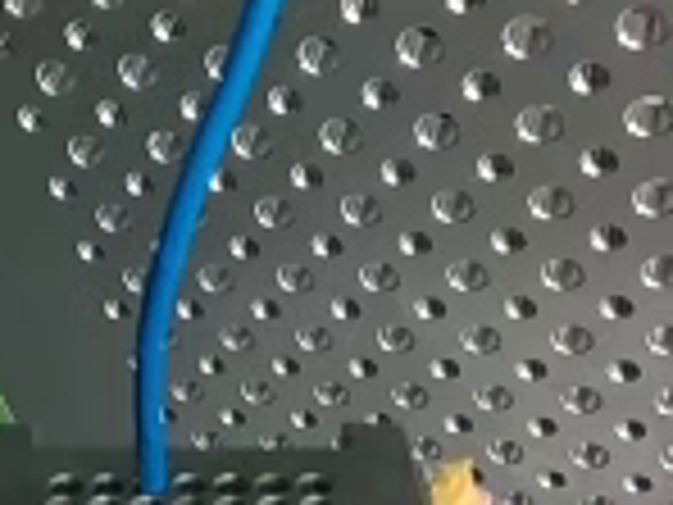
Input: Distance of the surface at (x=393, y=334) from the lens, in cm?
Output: 33.2cm
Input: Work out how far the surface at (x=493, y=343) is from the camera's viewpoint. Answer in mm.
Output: 325mm
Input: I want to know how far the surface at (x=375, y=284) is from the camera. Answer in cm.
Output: 32.0cm
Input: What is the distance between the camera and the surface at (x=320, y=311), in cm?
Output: 32.8cm
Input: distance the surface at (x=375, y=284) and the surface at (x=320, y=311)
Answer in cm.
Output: 1.6cm
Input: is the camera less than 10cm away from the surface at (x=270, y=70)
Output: No
